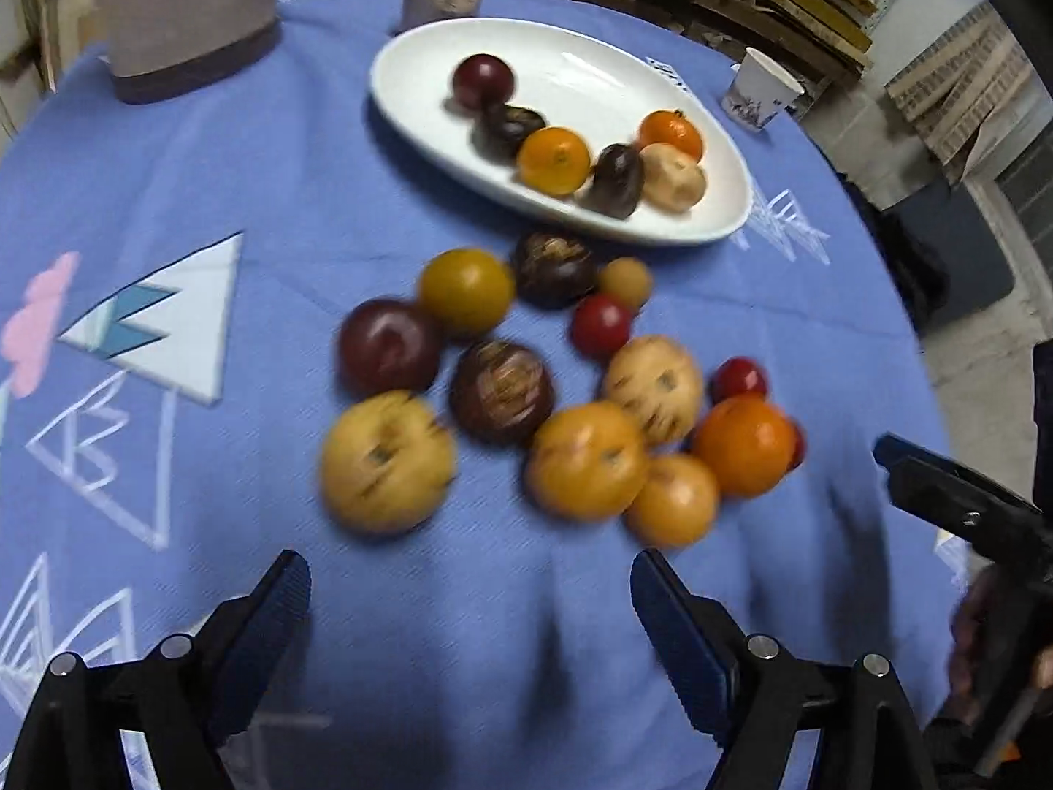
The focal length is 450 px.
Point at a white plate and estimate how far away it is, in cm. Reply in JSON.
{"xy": [588, 88], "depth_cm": 26.7}
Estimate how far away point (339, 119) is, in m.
0.22
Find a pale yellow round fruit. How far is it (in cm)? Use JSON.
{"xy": [390, 457], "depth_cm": 13.3}
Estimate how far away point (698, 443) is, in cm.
17.4
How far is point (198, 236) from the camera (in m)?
0.18
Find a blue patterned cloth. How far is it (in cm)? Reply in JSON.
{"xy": [126, 398], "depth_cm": 15.3}
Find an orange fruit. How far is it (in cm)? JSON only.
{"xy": [747, 441], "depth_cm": 15.7}
